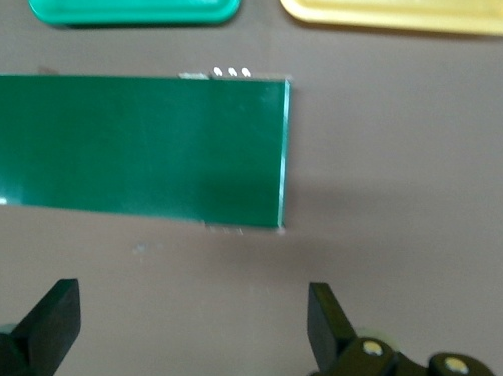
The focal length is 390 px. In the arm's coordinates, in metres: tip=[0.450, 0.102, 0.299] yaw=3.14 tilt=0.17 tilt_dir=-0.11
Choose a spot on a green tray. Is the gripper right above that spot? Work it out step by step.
Green tray: pixel (135, 13)
Going straight down, the gripper lands at: (249, 184)
Gap right in the picture ≈ -0.132 m
Gap up in the picture ≈ 0.189 m
Picture right, in the arm's axes = (cos(yaw), sin(yaw)) = (cos(3.14), sin(3.14)) = (-1.000, 0.002)
Picture up, in the arm's axes = (-sin(yaw), cos(yaw)) = (-0.002, -1.000)
Move = gap right * picture right + gap up * picture up = -0.132 * (-1.000, 0.002) + 0.189 * (-0.002, -1.000) = (0.132, -0.189) m
New position = tip + move = (0.450, 0.102) + (0.132, -0.189) = (0.582, -0.087) m
Length of the move = sqrt(0.132^2 + (-0.189)^2) = 0.231 m
Lined up (within 0.02 m)? 0.231 >= 0.02, so no
